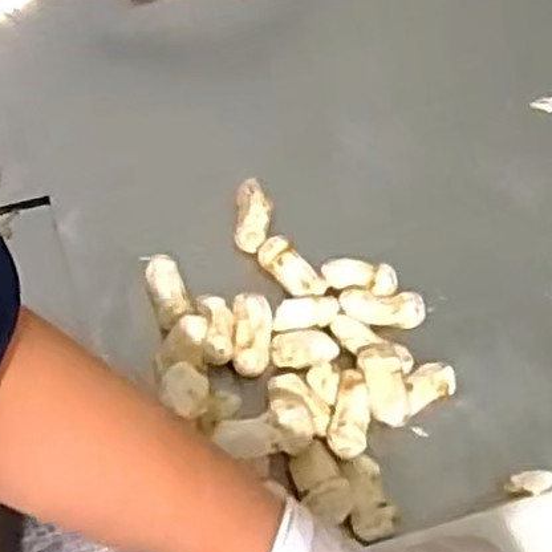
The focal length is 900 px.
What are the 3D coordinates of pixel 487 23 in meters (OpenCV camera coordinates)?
(0.145, -0.174, 0.615)

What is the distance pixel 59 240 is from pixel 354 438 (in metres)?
0.218

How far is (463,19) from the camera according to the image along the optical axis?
62.2 centimetres

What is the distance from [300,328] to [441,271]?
0.100 metres

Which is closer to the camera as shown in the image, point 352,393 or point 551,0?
point 352,393

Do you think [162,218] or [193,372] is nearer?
[193,372]

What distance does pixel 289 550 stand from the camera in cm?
37.0

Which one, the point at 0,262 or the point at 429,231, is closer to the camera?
the point at 0,262

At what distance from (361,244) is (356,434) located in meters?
0.137

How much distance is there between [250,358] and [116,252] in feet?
0.363

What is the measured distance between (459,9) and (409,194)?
0.480 feet

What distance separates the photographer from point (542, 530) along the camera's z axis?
0.495 m

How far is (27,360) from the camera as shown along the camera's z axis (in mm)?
345

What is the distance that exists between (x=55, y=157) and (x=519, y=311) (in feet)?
1.039

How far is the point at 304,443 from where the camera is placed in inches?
19.23

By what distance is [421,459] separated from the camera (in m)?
0.526

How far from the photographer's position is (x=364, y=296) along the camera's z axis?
0.536 m

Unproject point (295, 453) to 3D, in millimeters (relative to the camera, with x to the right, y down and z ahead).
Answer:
(10, 96, 494)

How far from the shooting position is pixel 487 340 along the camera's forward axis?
54.5 centimetres

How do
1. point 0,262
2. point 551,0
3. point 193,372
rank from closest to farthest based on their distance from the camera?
point 0,262 < point 193,372 < point 551,0

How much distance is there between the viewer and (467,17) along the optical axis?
0.622m

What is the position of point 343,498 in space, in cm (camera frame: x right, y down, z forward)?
(3.5, 11.8, 48.4)

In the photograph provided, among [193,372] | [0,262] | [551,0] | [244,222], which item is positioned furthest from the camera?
[551,0]
